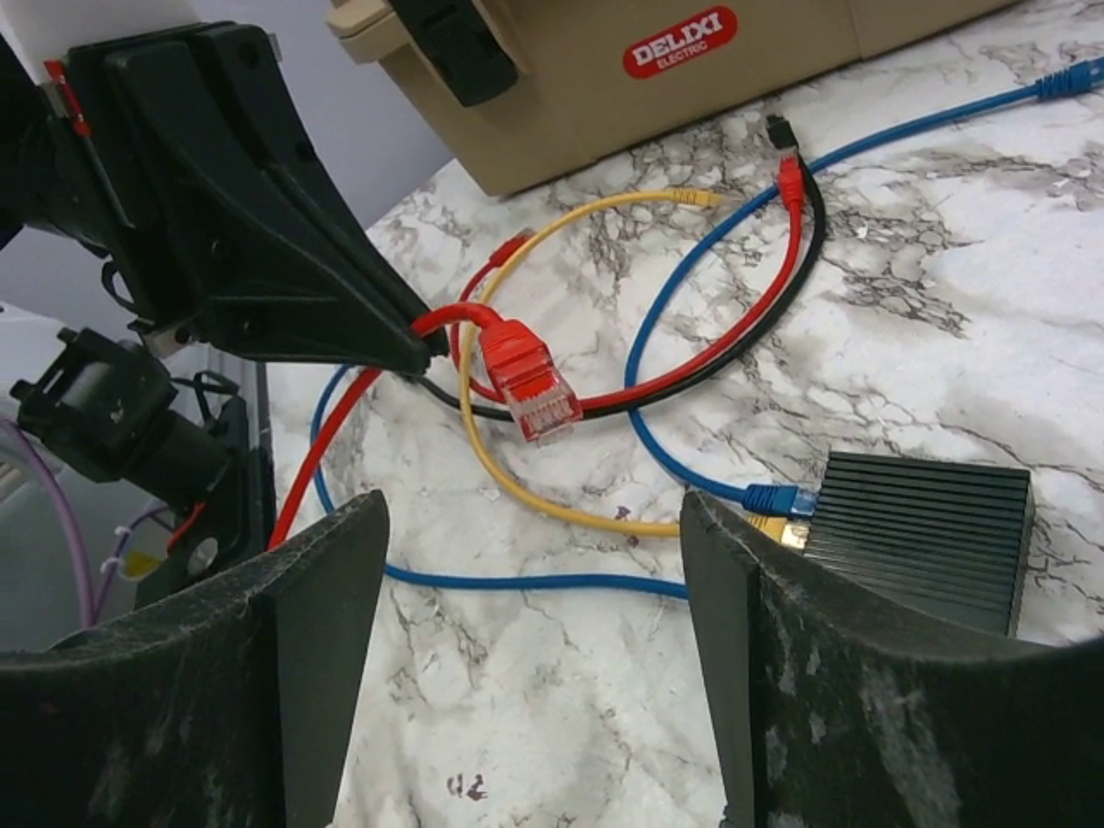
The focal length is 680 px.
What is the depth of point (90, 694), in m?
0.056
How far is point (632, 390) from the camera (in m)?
0.349
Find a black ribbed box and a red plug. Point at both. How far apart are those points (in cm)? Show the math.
Black ribbed box: pixel (934, 535), depth ~ 22.4 cm
Red plug: pixel (542, 404), depth ~ 12.8 cm
Difference in the image plane ~ 13.5 cm
Depth difference = 22.4 - 12.8 = 9.6 cm
Straight-line distance = sqrt(difference in the image plane**2 + depth difference**2) = sqrt(13.5**2 + 9.6**2) = 16.6 cm
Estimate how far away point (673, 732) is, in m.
0.256
